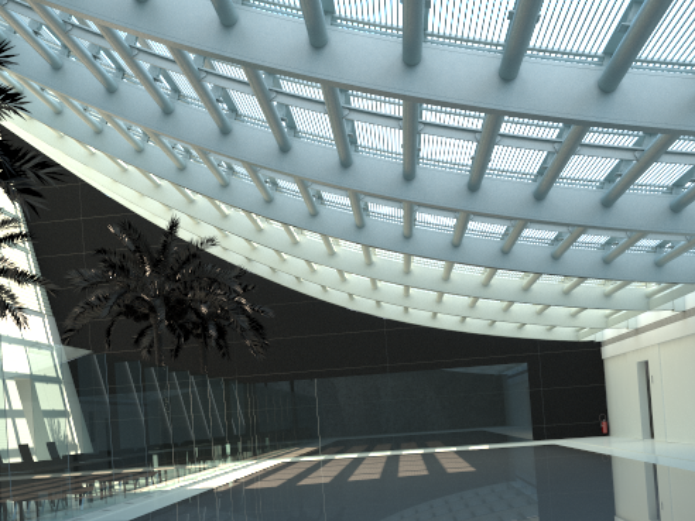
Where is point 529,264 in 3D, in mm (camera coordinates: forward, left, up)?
(24660, -3489, -122)

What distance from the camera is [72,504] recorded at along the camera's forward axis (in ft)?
59.4

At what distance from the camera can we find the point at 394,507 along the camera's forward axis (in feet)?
54.8

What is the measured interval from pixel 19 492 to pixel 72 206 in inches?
1174

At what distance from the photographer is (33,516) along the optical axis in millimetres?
16084

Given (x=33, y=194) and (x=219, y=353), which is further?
(x=219, y=353)

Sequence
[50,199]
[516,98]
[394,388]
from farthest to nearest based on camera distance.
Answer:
1. [50,199]
2. [394,388]
3. [516,98]

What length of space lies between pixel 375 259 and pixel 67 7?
18.5 metres

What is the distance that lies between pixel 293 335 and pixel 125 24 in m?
31.0

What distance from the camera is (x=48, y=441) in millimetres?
17183

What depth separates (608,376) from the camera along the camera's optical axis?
139ft

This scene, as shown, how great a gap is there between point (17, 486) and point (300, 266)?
2193cm

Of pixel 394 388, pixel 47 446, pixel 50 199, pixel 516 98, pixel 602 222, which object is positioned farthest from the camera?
pixel 50 199

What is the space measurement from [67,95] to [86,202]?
25.7 metres

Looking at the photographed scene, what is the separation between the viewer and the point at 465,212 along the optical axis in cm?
1891

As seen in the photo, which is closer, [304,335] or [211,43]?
[211,43]

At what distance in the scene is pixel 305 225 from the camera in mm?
24960

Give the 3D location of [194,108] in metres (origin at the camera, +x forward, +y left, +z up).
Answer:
(19.09, 2.36, 2.32)

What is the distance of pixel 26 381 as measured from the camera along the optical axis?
16.4m

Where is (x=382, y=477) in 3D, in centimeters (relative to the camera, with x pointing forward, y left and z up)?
(2505, -71, -443)

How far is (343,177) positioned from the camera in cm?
1885

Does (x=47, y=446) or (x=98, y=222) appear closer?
(x=47, y=446)

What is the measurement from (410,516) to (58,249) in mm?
31459
